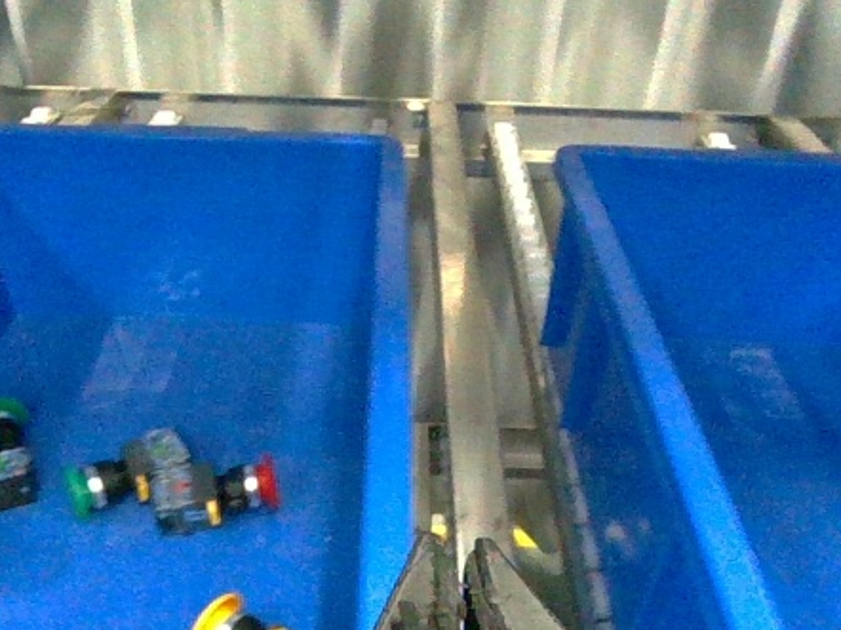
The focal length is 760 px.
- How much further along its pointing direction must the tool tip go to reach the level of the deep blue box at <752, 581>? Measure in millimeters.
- about 129 mm
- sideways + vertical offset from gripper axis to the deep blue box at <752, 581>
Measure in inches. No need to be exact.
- 5 in to the right and 5 in down
